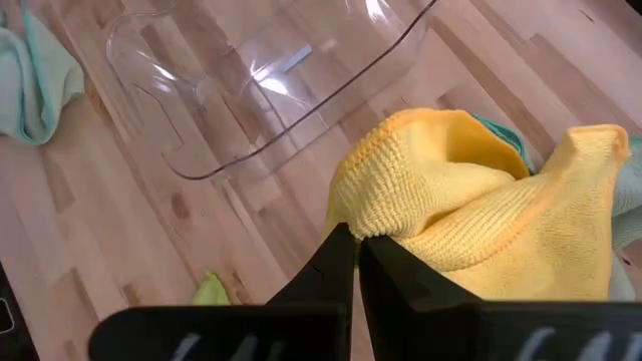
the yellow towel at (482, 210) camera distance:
127 millimeters.
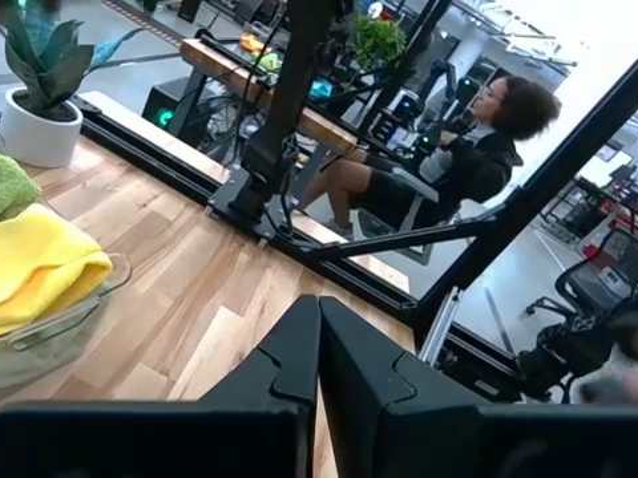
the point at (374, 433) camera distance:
62 millimeters.
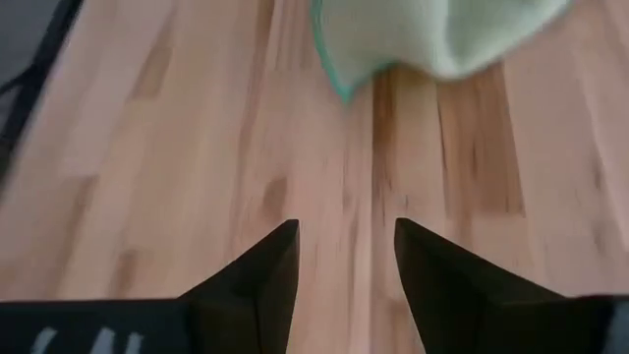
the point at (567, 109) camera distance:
200 millimeters.
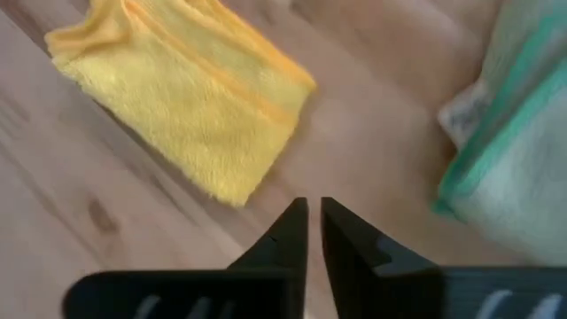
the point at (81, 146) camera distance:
220 millimeters.
